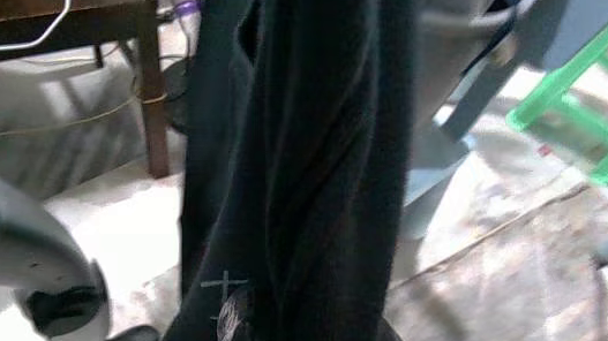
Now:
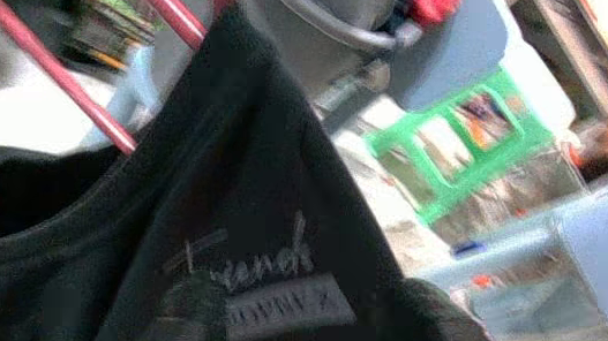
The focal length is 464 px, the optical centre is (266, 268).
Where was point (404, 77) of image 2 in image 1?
[533, 41]
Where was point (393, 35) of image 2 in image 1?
[511, 7]
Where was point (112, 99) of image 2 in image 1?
hidden
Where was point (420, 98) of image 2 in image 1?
[557, 54]
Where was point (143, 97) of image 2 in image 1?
hidden
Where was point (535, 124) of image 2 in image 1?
out of view
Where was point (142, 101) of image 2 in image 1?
hidden
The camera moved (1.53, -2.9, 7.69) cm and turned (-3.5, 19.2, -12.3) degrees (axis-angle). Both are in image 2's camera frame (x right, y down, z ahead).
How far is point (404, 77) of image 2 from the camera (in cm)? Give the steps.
Match in image 1: (533, 41)
Lens distortion: small
With the camera's turn undone = (533, 41) rotated by (3.5, -19.2, 12.3) degrees = (397, 79)
Disparity in x = 397 - 404 = -7 px, too small to triangulate
Depth ~ 71.7 cm
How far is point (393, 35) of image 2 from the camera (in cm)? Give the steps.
Match in image 1: (511, 7)
Lens distortion: small
With the camera's turn undone = (511, 7) rotated by (3.5, -19.2, 12.3) degrees = (388, 42)
Disparity in y = 42 - 35 = 7 px, too small to triangulate
Depth ~ 54.5 cm
